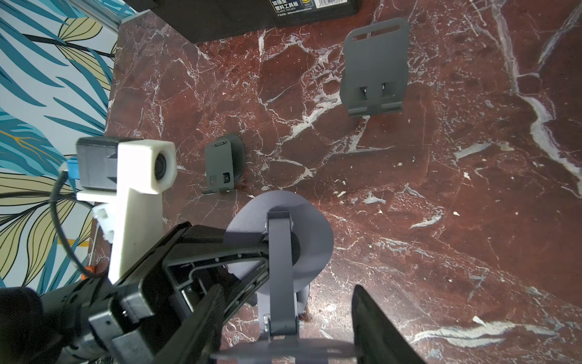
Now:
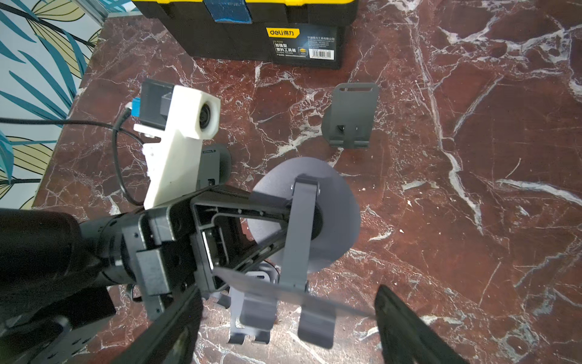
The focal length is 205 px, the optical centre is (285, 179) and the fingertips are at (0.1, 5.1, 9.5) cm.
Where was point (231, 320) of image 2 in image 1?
[259, 316]
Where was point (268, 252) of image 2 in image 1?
[253, 288]
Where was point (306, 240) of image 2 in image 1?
[287, 270]
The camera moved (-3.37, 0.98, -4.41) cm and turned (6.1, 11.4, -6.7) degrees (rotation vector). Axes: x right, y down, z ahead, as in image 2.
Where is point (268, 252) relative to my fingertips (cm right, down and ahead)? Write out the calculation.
Same point in image 1: (253, 288)
Lens distortion: small
Without the rotation = (253, 288) rotated by (-6.1, -11.4, 6.7) degrees = (190, 318)
Shift in x = 190 - 268 = -78 px
Pixels from centre = 190 - 285 = -95 px
Depth = (focal length × move right - pixels from centre × move ahead) / shift = (205 × (-3.37) - (-95) × (-4.41)) / (-78) = (-690.85 - 418.95) / (-78) = -1109.8 / (-78) = 14.2 cm
Right of the camera ≈ -1.2 cm
Down from the camera ≈ 4.7 cm
Offset = (right, down, depth) - fingertips = (-1.2, 4.7, 14.2) - (0.1, 5.1, 9.5) = (-1.3, -0.4, 4.7) cm
Would the fingertips close on that exact spot? no
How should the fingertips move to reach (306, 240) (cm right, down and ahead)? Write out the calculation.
Same point in image 1: (287, 270)
Lens distortion: small
Without the rotation = (287, 270) rotated by (-6.1, -11.4, 6.7) degrees = (232, 297)
Shift in x = 232 - 306 = -74 px
Pixels from centre = 232 - 285 = -53 px
Depth = (focal length × move right - pixels from centre × move ahead) / shift = (205 × (-3.37) - (-53) × (-4.41)) / (-74) = (-690.85 - 233.73) / (-74) = -924.58 / (-74) = 12.5 cm
Right of the camera ≈ 1.2 cm
Down from the camera ≈ 3.5 cm
Offset = (right, down, depth) - fingertips = (1.2, 3.5, 12.5) - (0.1, 5.1, 9.5) = (1.1, -1.6, 3.0) cm
Would the fingertips close on that exact spot? no
